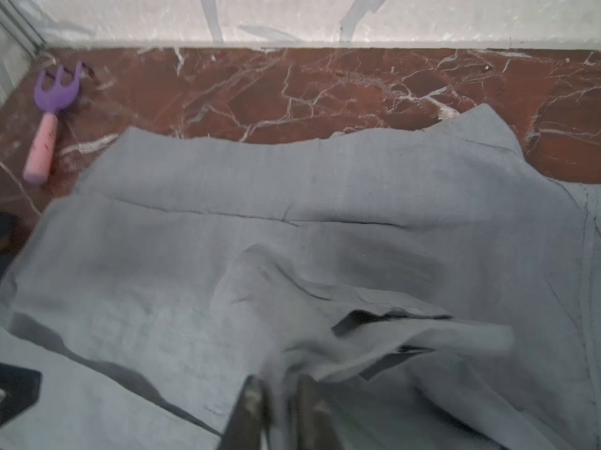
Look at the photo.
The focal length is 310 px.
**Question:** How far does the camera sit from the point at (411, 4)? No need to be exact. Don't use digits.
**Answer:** thirty-nine centimetres

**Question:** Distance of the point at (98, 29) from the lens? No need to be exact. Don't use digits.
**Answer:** fifty-one centimetres

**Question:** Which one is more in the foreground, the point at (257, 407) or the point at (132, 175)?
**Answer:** the point at (257, 407)

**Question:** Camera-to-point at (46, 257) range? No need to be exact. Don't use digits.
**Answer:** thirty-two centimetres

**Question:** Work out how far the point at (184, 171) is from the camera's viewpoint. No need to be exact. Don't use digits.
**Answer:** thirty-six centimetres

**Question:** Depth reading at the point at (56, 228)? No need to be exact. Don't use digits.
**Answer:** thirty-three centimetres

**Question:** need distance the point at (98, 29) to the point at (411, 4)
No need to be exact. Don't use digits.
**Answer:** fifty-one centimetres

